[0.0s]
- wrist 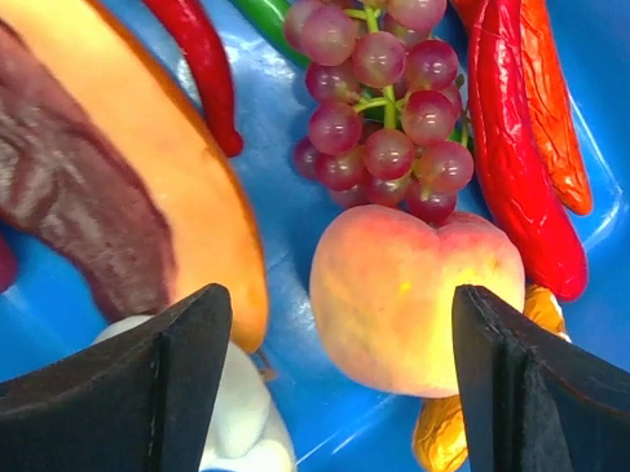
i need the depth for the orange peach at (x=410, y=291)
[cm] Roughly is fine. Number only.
18

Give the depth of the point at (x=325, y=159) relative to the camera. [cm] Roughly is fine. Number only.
20

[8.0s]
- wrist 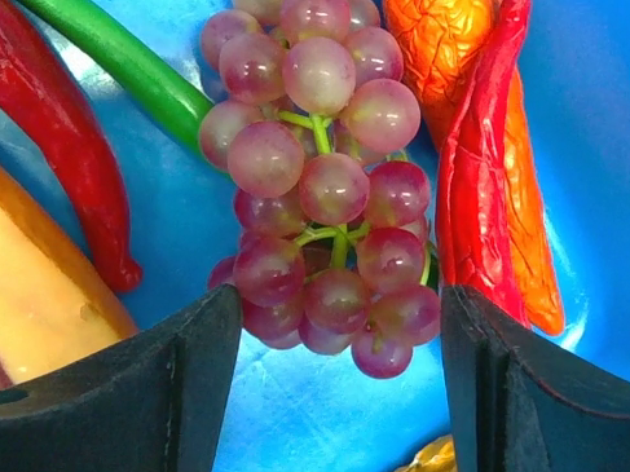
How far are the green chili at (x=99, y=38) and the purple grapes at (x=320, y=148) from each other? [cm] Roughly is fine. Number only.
6

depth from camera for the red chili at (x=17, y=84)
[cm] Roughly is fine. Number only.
13

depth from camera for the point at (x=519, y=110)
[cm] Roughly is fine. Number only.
17

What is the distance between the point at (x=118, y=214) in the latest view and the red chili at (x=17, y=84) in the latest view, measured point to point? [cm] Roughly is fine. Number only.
4

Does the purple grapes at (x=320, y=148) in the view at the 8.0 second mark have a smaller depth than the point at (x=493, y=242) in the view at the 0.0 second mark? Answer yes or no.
yes

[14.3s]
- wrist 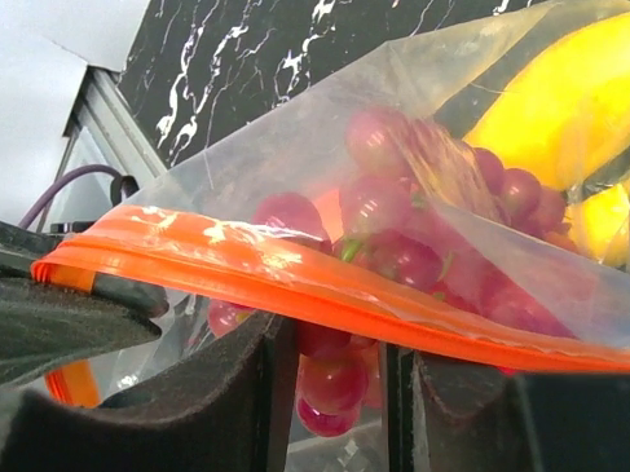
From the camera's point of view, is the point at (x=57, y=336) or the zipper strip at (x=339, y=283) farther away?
point at (x=57, y=336)

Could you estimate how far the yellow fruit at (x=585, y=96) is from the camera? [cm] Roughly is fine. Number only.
23

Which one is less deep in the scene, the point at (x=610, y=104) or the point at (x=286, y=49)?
point at (x=610, y=104)

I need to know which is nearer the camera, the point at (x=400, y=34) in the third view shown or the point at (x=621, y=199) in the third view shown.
point at (x=621, y=199) in the third view shown

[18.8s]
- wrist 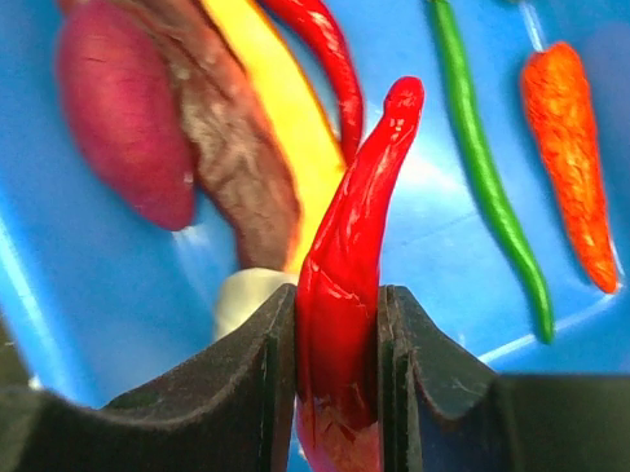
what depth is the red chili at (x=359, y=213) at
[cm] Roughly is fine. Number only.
12

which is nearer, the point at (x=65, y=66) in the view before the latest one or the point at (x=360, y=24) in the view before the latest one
point at (x=360, y=24) in the view before the latest one

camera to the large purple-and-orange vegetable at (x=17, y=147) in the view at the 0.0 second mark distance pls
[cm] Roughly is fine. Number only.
20

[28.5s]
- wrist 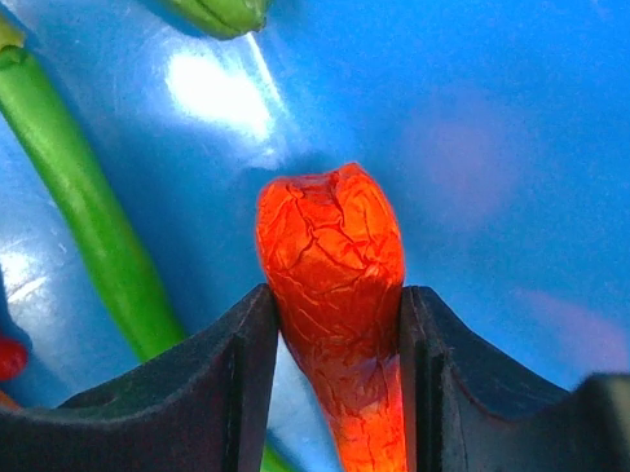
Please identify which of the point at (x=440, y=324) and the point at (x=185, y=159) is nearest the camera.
point at (x=440, y=324)

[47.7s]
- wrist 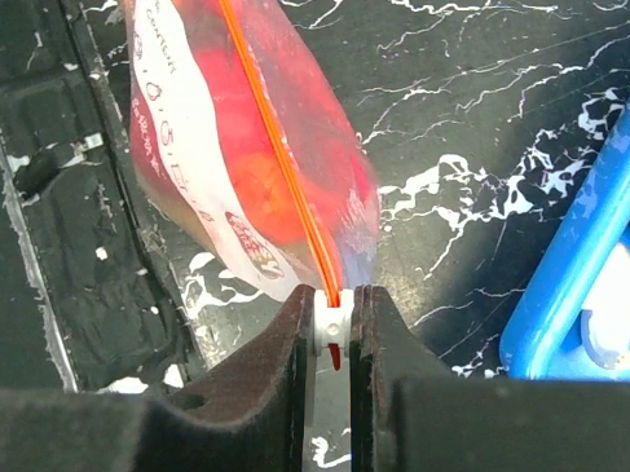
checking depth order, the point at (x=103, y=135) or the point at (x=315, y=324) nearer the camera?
point at (x=315, y=324)

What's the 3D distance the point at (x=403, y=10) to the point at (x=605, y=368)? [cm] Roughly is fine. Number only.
29

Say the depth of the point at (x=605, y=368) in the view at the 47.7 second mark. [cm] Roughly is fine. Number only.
36

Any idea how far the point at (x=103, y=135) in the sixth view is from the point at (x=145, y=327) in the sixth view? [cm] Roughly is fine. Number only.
13

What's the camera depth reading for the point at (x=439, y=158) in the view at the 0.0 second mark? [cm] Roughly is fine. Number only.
19

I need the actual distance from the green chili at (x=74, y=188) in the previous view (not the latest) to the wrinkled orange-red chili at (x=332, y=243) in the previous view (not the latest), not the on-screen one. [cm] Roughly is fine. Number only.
6

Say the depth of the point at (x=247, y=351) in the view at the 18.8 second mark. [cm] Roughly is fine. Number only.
10

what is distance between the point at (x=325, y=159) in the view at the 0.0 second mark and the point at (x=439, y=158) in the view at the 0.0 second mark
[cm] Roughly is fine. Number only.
4

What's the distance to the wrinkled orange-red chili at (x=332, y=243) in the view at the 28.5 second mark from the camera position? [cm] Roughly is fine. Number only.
12

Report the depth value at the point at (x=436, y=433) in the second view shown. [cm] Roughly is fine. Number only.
22

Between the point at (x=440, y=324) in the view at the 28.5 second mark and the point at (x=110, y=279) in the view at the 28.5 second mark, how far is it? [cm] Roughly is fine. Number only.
7

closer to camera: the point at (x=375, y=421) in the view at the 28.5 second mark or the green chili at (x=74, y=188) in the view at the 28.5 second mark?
green chili at (x=74, y=188) in the view at the 28.5 second mark

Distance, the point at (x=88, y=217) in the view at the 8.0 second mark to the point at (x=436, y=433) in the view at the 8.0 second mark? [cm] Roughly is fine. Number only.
15

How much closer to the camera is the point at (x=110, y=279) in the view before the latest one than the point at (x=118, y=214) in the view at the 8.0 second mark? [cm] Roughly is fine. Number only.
3

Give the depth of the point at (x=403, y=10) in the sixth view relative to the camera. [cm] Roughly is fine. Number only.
40

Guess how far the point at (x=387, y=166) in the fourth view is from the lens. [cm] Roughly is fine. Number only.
12

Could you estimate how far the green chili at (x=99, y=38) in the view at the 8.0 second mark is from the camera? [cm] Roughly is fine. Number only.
15

